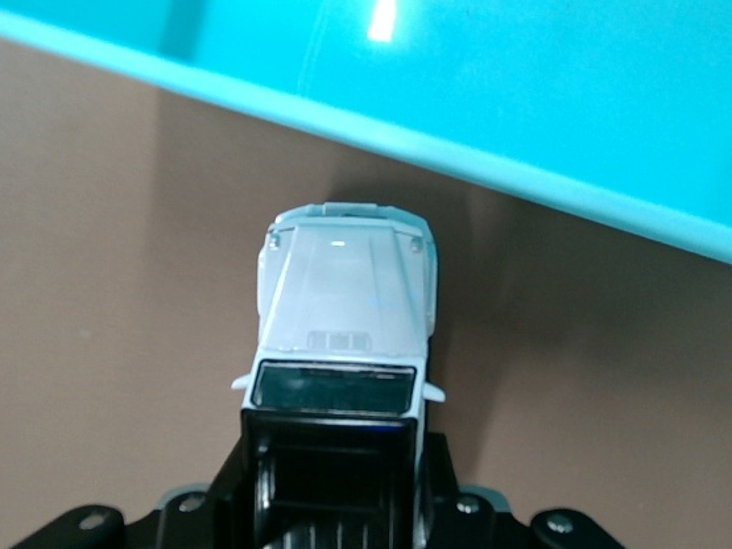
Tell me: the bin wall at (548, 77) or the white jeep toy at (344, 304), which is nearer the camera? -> white jeep toy
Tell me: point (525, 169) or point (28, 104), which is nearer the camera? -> point (525, 169)
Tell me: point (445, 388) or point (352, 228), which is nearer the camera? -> point (352, 228)
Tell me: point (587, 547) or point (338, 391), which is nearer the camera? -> point (587, 547)
